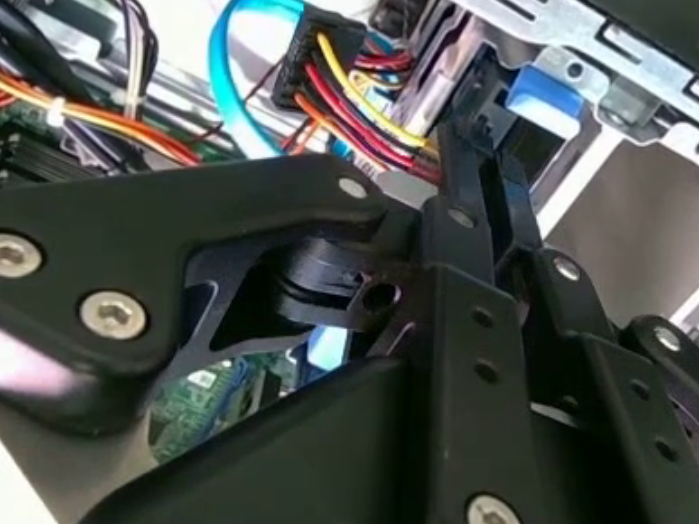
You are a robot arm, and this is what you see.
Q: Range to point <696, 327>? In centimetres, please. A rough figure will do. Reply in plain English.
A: Estimated at 17 cm.
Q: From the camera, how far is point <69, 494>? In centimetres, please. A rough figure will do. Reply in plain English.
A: About 7 cm.
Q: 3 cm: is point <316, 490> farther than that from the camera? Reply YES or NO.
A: YES
